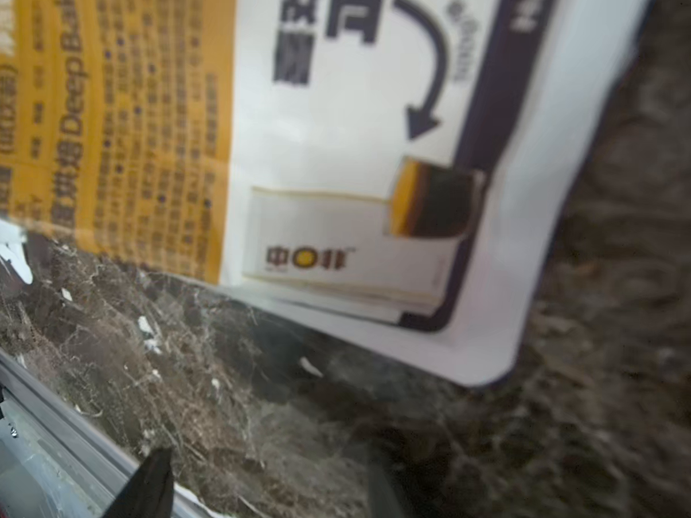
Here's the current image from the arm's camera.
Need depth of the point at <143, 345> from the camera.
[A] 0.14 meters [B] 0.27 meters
[A] 0.14 meters
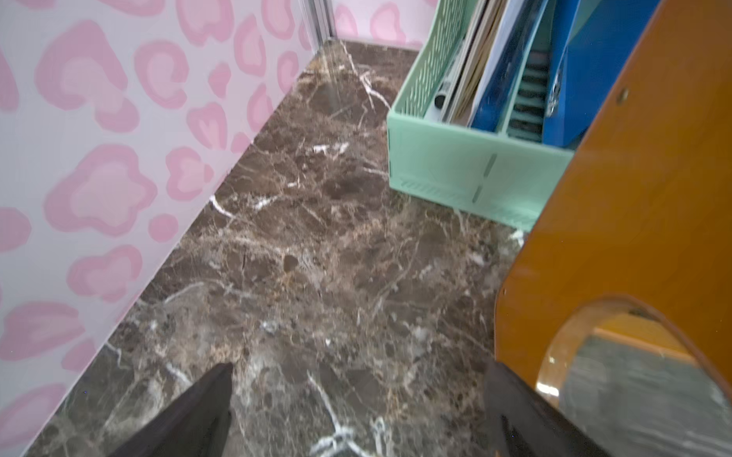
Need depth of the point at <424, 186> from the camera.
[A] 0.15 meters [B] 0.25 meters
[B] 0.25 meters
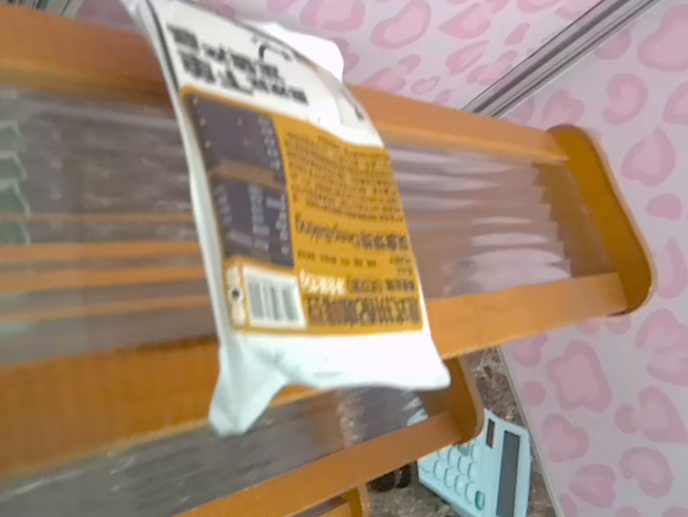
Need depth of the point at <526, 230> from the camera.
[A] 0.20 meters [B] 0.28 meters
[B] 0.28 meters
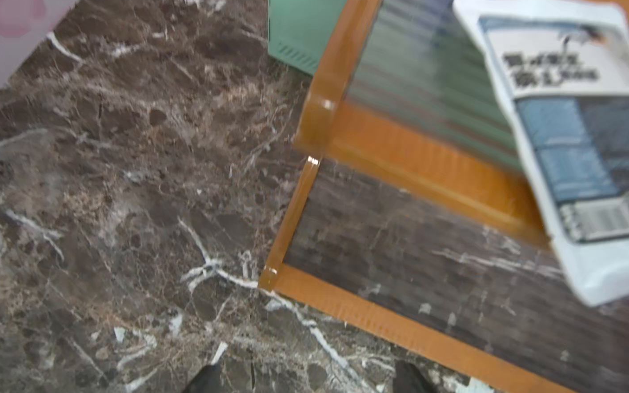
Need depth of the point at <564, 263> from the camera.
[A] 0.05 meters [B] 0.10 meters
[B] 0.10 meters
